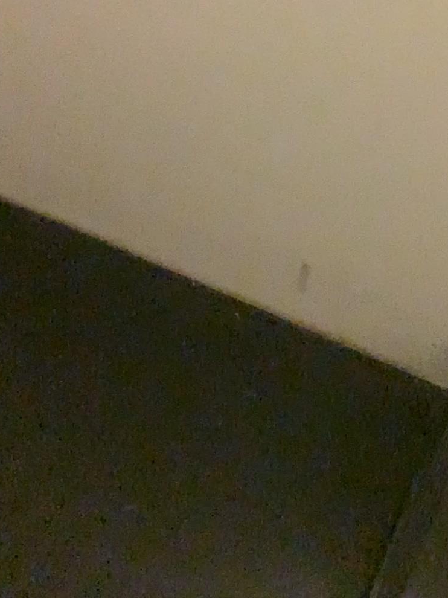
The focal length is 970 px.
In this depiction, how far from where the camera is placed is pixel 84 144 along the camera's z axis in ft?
5.08

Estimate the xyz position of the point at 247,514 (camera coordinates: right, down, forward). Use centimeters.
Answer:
(4, 32, 149)

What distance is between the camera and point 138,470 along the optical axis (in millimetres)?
1538

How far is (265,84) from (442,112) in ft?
0.79

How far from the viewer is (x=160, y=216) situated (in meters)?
1.61

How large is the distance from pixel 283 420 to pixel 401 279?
315 millimetres

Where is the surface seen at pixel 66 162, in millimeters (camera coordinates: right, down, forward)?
(-263, -228, 1621)

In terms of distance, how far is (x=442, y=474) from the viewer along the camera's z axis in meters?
1.32

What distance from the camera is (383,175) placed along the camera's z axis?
4.12ft

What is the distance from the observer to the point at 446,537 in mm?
1271

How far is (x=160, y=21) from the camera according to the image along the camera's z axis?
123 centimetres

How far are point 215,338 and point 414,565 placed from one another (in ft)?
1.77

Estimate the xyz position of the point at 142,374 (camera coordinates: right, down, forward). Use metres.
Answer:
(-0.13, 0.12, 1.62)

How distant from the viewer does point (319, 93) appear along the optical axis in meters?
1.19

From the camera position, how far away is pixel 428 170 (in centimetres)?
121
